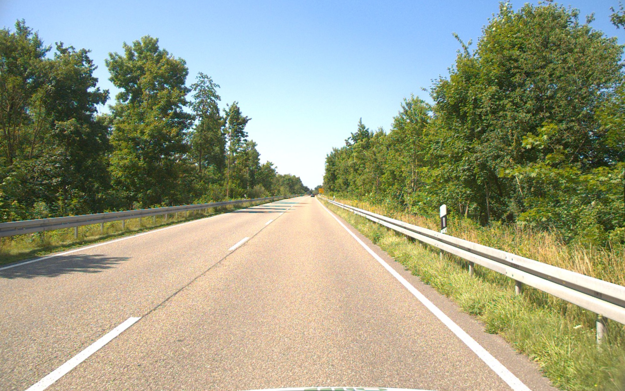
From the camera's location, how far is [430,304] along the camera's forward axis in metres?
7.40

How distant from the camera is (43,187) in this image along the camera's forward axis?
2390cm

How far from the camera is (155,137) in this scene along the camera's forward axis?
126ft

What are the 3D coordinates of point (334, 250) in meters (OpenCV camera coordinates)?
(0.45, 1.51, 14.44)

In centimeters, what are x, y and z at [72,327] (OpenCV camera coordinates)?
(-281, 147, 603)

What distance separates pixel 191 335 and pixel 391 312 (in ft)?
8.66

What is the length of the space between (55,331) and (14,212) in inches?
565

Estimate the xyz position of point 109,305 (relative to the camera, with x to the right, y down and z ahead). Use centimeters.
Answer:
(-282, 147, 713)

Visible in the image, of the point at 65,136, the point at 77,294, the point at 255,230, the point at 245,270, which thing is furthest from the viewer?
the point at 65,136

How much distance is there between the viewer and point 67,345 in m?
5.29

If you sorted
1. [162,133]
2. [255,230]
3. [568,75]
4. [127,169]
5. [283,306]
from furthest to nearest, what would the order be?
1. [127,169]
2. [162,133]
3. [255,230]
4. [568,75]
5. [283,306]

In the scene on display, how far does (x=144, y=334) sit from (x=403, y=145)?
28.8 metres

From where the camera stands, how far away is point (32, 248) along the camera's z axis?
43.4 feet

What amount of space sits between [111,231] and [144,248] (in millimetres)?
5510

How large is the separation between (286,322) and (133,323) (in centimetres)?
180

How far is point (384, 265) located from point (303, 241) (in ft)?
19.0

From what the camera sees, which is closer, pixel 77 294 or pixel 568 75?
pixel 77 294

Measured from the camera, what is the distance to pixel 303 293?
822 centimetres

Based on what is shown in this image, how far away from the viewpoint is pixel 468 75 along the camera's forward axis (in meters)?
22.5

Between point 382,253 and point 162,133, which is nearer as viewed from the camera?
point 382,253

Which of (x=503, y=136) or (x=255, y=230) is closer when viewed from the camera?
(x=503, y=136)

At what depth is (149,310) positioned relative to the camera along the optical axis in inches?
270

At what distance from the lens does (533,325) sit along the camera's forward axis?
5361 millimetres
